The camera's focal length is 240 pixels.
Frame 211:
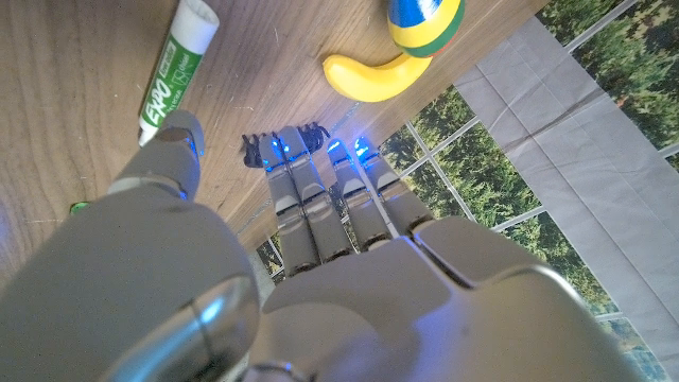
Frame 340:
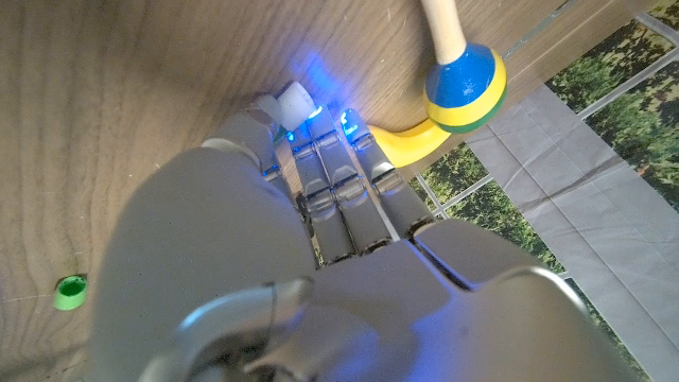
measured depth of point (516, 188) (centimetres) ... 47.1
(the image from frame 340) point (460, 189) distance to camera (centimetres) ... 53.1
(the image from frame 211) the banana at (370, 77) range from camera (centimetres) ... 24.7
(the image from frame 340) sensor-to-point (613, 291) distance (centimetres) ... 38.6
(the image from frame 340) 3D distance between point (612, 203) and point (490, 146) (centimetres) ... 19.8
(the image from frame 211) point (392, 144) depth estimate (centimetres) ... 60.9
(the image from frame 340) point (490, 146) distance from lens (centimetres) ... 49.5
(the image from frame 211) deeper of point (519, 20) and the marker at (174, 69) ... point (519, 20)
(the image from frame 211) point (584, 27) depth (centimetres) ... 38.2
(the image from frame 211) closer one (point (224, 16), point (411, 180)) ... point (224, 16)
